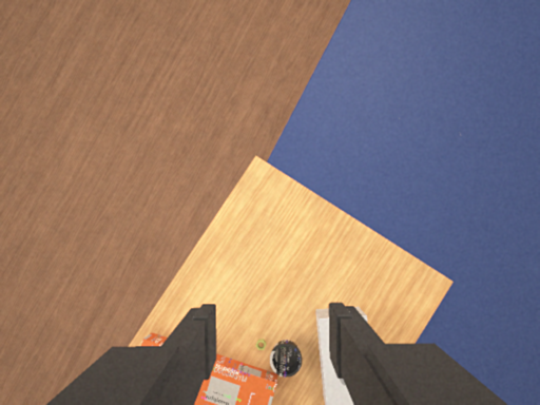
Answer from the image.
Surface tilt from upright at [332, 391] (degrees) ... 90
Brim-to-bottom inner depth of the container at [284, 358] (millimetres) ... 20
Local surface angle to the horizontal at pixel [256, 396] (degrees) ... 0
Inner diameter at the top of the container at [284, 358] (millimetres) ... 36
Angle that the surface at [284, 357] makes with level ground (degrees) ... 0
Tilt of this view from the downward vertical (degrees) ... 7
